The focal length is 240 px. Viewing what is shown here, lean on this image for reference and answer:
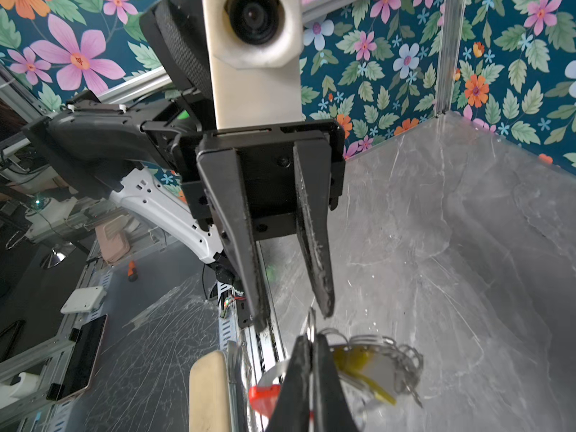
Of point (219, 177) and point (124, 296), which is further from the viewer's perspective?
point (124, 296)

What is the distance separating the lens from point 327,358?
0.253ft

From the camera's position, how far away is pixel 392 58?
677 millimetres

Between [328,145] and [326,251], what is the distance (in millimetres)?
61

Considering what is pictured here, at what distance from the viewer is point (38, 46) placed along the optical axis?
0.512 metres

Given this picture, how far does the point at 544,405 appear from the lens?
0.307 m

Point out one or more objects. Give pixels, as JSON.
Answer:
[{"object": "keyring", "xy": [266, 394]}]

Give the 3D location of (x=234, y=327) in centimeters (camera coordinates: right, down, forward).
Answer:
(-11.1, 22.4, 54.1)

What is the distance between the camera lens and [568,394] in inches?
11.97

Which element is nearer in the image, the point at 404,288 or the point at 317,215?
the point at 317,215

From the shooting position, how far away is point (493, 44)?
0.558 m

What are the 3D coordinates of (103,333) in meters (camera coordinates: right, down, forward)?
(-0.450, 0.269, 0.653)

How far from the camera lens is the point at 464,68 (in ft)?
2.191

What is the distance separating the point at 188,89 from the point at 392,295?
46.1 cm

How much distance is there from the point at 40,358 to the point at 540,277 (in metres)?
1.114

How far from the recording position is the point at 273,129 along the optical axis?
15.1 centimetres

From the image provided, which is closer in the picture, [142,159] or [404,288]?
[142,159]

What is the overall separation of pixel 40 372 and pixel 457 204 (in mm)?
1068
